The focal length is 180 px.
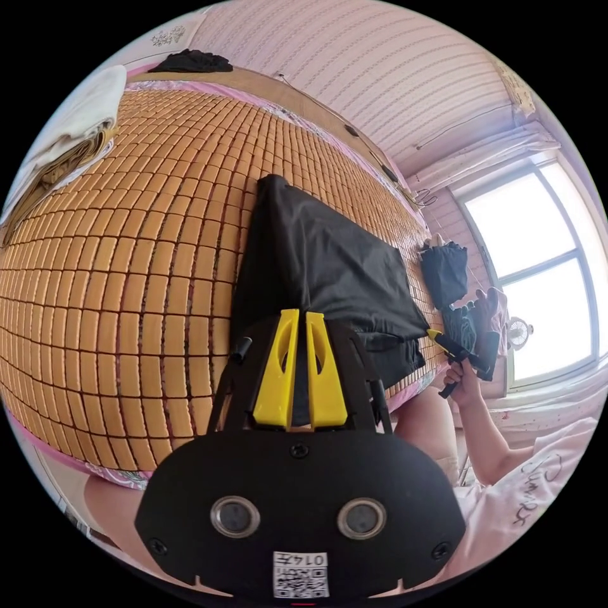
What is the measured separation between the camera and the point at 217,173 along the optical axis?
240mm

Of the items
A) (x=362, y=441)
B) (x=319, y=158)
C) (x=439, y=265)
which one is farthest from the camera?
(x=439, y=265)

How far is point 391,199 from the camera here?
2.698 ft

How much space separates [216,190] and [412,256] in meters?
0.819

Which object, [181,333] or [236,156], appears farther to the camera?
[236,156]

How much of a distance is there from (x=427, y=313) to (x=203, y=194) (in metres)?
0.825

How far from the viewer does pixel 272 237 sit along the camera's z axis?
246 mm

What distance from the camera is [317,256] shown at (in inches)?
12.83

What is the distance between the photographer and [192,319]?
0.601 ft

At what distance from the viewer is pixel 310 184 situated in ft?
1.294

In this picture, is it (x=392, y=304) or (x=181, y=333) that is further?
(x=392, y=304)

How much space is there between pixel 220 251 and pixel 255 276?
6.2 cm

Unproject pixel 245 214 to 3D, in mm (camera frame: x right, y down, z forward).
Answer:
(-100, -157, 257)

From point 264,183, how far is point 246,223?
0.352 feet

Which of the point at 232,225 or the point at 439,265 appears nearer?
the point at 232,225

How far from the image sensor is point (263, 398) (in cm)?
6.7

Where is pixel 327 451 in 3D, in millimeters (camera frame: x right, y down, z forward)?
(6, 44, 45)

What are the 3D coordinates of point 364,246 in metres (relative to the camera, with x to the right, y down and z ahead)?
(0.149, -0.165, 0.429)

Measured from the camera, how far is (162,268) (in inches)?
6.69

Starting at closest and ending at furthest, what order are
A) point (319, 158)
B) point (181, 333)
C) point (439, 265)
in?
point (181, 333)
point (319, 158)
point (439, 265)

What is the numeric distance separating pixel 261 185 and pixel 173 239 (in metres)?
0.199

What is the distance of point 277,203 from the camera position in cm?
25.9

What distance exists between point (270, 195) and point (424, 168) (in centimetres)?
267.8
